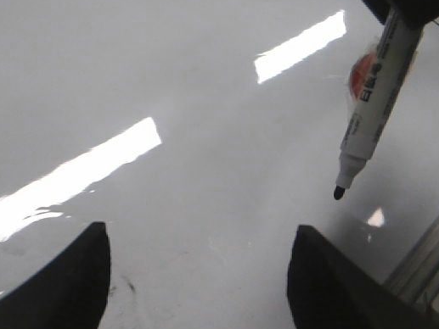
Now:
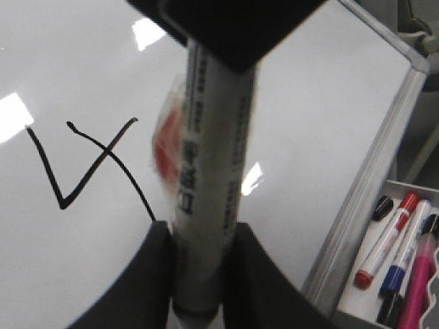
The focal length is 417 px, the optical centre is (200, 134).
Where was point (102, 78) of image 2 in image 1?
[257, 92]
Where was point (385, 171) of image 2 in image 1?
out of view
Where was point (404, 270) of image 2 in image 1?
out of view
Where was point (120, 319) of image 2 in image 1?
on the gripper
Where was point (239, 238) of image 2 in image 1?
on the gripper
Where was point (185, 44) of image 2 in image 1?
moved
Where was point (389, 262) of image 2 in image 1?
out of view
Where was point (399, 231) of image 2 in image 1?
out of view
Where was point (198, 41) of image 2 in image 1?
moved
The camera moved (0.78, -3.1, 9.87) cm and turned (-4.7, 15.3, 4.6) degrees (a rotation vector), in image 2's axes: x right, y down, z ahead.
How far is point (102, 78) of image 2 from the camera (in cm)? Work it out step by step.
Match in image 1: (257, 92)
Lens distortion: small
With the camera's turn undone = (257, 92) rotated by (4.7, -15.3, -4.6) degrees = (140, 57)
Parallax in x = 140 - 102 = 38 px
Pixels from centre = 140 - 200 = -60 px
Depth = (focal length · move right - pixels from centre · move ahead) / parallax = (417 · 0.78 - (-60) · 9.87) / 38 = (325.26 - (-592.2)) / 38 = 917.46 / 38 = 24.1 cm
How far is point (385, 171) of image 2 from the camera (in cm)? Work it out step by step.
Match in image 1: out of view, so can't triangulate
Depth by eye ≈ 31.1 cm
